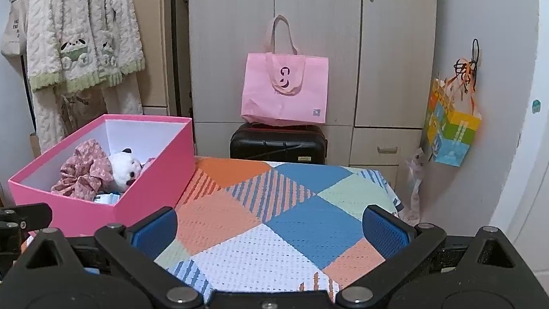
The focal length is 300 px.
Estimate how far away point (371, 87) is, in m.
1.181
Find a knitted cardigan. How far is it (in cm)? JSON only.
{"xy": [83, 34], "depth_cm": 89.4}
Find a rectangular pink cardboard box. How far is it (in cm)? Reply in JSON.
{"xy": [127, 131], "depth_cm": 55.2}
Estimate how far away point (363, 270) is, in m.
0.342
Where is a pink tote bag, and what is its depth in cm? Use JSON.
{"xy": [283, 88], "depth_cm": 108.5}
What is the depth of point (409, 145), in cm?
127.5
